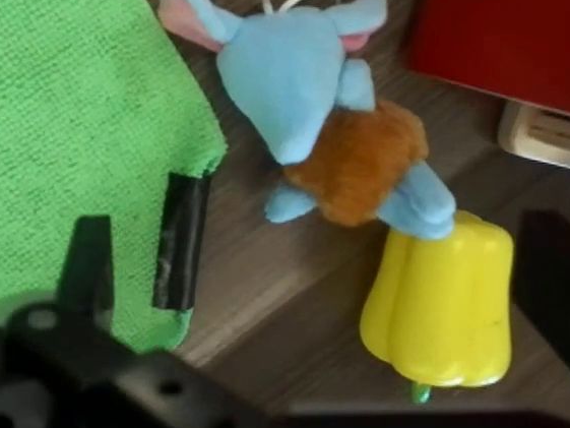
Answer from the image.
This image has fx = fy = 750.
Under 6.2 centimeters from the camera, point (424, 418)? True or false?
false
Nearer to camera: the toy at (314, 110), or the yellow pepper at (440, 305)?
In the comparison between the toy at (314, 110) and the yellow pepper at (440, 305), the closer to the camera is the toy.
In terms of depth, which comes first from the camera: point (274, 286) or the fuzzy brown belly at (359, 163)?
Between the fuzzy brown belly at (359, 163) and point (274, 286), the nearer to the camera turns out to be the fuzzy brown belly at (359, 163).
